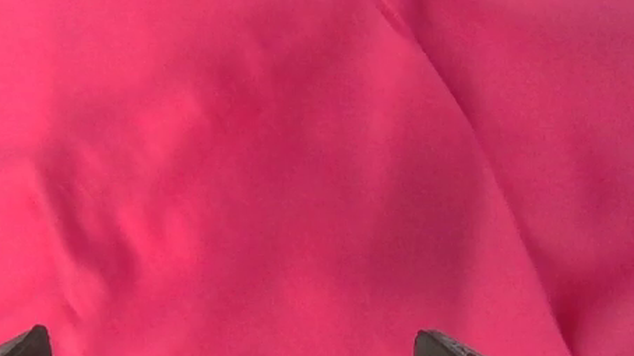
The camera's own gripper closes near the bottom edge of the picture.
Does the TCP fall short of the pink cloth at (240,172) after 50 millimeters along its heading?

Yep

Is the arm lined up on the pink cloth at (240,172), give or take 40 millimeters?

Yep

